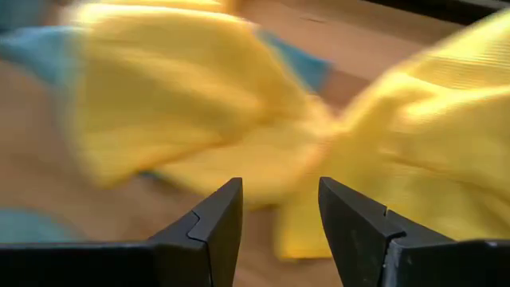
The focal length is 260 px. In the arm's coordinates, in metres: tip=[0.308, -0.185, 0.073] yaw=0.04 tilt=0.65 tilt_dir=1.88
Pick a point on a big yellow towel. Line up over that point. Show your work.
Big yellow towel: pixel (197, 112)
Spot straight below the gripper: (295, 196)
Offset right in the image ≈ -0.059 m
Offset up in the image ≈ 0.051 m
Image right, in the arm's axes = (cos(yaw), sin(yaw)) = (cos(0.04), sin(0.04)) = (0.999, 0.040)
Image up, in the arm's axes = (-sin(yaw), cos(yaw)) = (-0.040, 0.999)
Move = offset right × image right + offset up × image up = -0.059 × (0.999, 0.040) + 0.051 × (-0.040, 0.999) = (-0.061, 0.049) m
New position = tip + move = (0.308, -0.185) + (-0.061, 0.049) = (0.247, -0.136) m
Distance to move = √((-0.061)² + 0.049²) = 0.078 m
Lined up before moving (within 0.02 m)? 0.078 ≥ 0.02, so no
